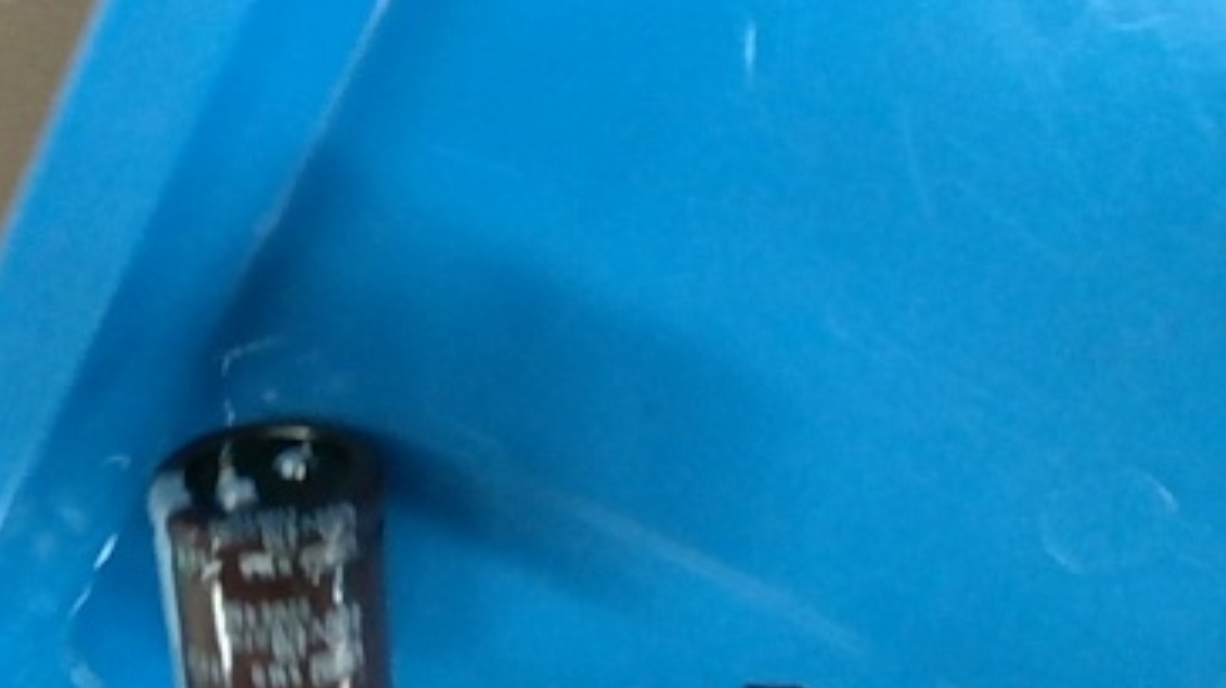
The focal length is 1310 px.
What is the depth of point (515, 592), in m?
0.183
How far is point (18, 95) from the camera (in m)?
0.170
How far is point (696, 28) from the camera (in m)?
0.150
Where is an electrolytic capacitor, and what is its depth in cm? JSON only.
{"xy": [267, 511], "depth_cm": 15.7}
